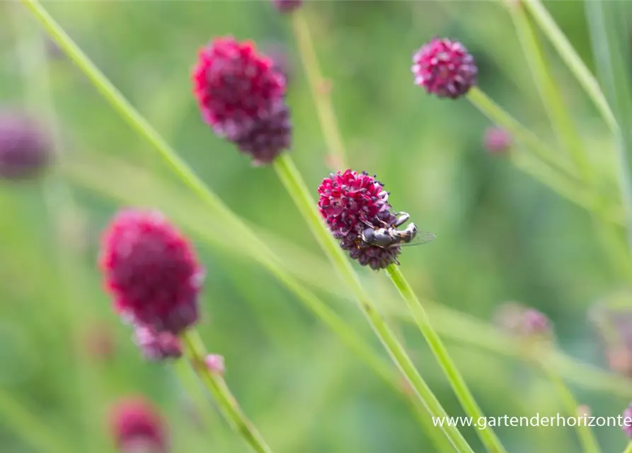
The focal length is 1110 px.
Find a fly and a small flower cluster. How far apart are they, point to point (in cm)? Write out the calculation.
Fly: pixel (395, 234), depth ≈ 12.3 cm
Small flower cluster: pixel (152, 279), depth ≈ 13.6 cm
Offset across the image ≈ 2.9 cm
Depth offset = 13.6 - 12.3 = 1.3 cm
Total distance = sqrt(offset across the image^2 + depth offset^2) = sqrt(2.9^2 + 1.3^2) = 3.2 cm
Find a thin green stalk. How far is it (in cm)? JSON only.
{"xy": [238, 223], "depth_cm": 14.4}
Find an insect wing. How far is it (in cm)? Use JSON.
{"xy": [419, 239], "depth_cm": 13.3}
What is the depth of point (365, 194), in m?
0.122
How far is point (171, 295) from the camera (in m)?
0.136
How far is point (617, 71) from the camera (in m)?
0.112
